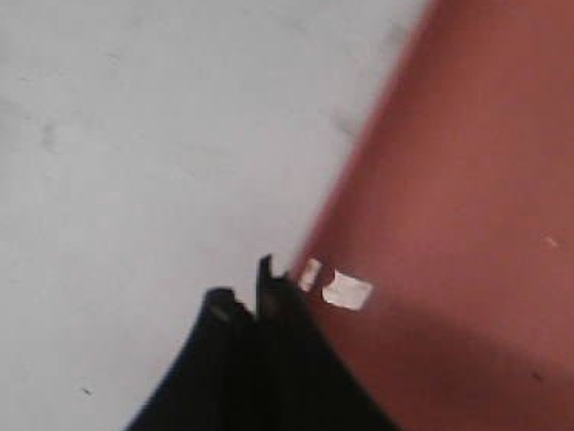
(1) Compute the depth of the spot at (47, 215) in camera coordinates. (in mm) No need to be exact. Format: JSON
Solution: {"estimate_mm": 394}
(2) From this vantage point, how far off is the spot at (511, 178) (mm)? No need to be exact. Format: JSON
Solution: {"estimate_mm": 395}
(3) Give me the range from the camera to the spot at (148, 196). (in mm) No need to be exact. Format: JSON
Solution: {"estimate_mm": 395}
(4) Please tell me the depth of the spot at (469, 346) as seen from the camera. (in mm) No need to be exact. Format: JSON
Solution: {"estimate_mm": 390}
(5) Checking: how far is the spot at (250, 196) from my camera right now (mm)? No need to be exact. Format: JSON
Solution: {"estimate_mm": 396}
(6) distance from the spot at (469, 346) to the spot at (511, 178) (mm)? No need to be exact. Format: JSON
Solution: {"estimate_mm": 86}
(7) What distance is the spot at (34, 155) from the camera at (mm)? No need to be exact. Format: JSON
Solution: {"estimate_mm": 395}
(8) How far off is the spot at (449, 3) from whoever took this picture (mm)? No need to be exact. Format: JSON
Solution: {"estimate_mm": 398}
